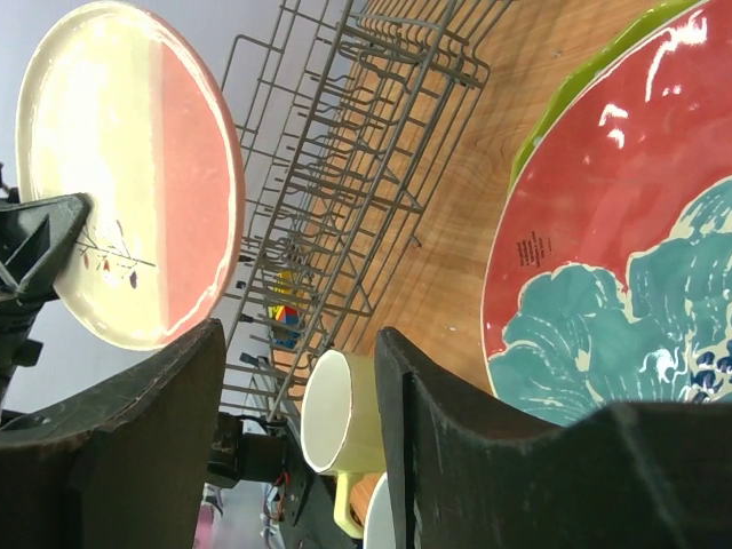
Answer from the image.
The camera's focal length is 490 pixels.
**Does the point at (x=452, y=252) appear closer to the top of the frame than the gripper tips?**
Yes.

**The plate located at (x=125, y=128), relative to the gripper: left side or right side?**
Should be left.

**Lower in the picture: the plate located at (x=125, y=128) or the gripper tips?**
In the picture, the gripper tips appear lower than the plate located at (x=125, y=128).

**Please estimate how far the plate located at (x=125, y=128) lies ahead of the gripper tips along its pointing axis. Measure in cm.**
The plate located at (x=125, y=128) is 17.1 cm ahead.

